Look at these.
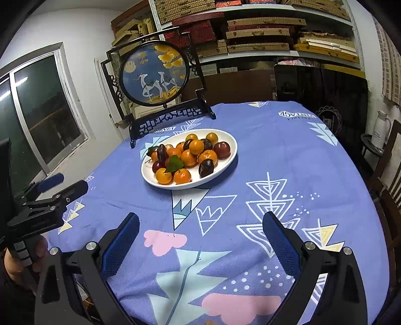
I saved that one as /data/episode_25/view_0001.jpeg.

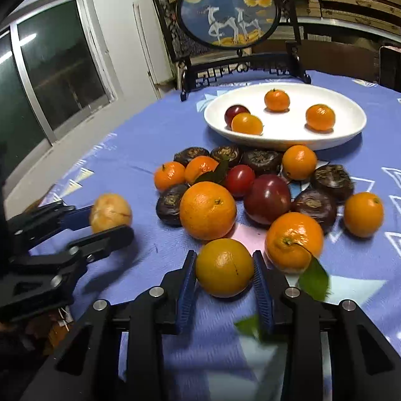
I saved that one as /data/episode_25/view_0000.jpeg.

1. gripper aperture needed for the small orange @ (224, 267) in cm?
3.5 centimetres.
